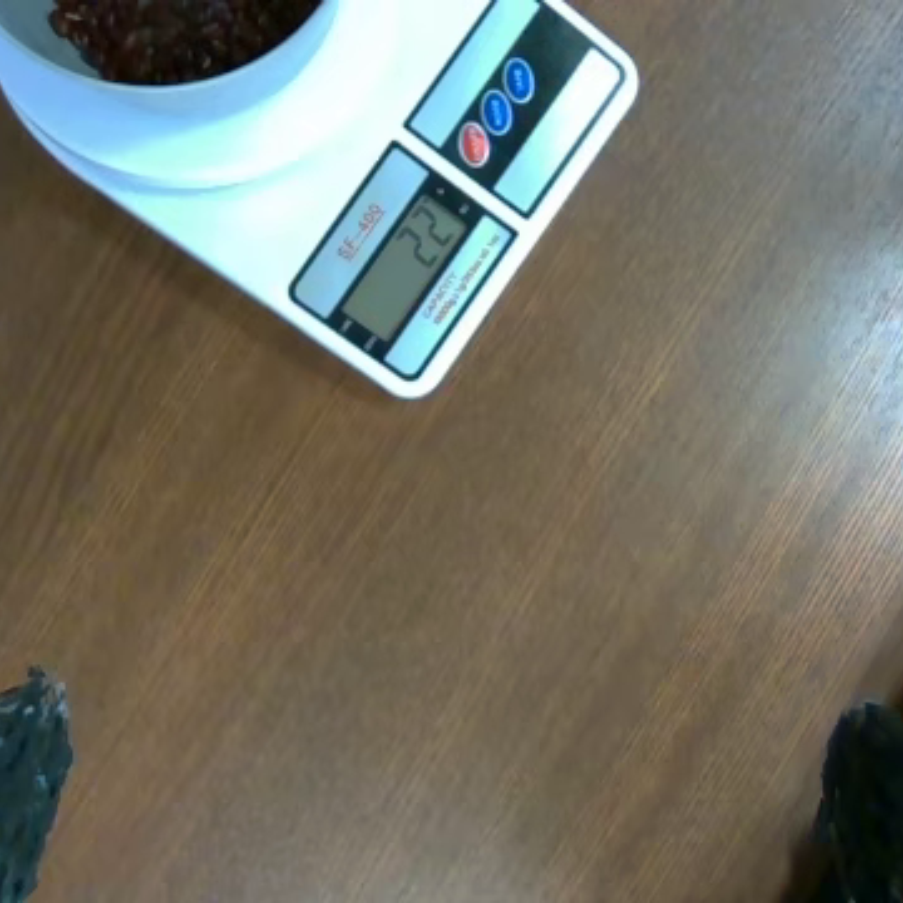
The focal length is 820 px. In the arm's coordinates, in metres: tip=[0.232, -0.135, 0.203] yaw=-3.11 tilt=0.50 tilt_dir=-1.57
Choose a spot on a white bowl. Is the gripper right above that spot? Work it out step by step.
White bowl: pixel (221, 96)
Where the gripper would land: (447, 564)
Offset right in the image ≈ -0.068 m
Offset up in the image ≈ 0.145 m
Image right, in the arm's axes = (cos(yaw), sin(yaw)) = (cos(-3.11), sin(-3.11)) = (-1.000, -0.032)
Image up, in the arm's axes = (-sin(yaw), cos(yaw)) = (0.032, -1.000)
Move = offset right · image right + offset up · image up = -0.068 · (-1.000, -0.032) + 0.145 · (0.032, -1.000) = (0.073, -0.143) m
Goal = tip + move = (0.232, -0.135) + (0.073, -0.143) = (0.305, -0.278) m
Distance to move = √(0.073² + (-0.143)²) = 0.161 m
Lined up (within 0.02 m)? 0.161 ≥ 0.02, so no
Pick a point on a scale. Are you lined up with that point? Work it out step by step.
Scale: pixel (367, 191)
Where the gripper would land: (447, 564)
Offset right in the image ≈ -0.030 m
Offset up in the image ≈ 0.133 m
Image right, in the arm's axes = (cos(yaw), sin(yaw)) = (cos(-3.11), sin(-3.11)) = (-1.000, -0.032)
Image up, in the arm's axes = (-sin(yaw), cos(yaw)) = (0.032, -1.000)
Move = offset right · image right + offset up · image up = -0.030 · (-1.000, -0.032) + 0.133 · (0.032, -1.000) = (0.034, -0.132) m
Goal = tip + move = (0.232, -0.135) + (0.034, -0.132) = (0.266, -0.267) m
Distance to move = √(0.034² + (-0.132)²) = 0.136 m
Lined up (within 0.02 m)? 0.136 ≥ 0.02, so no
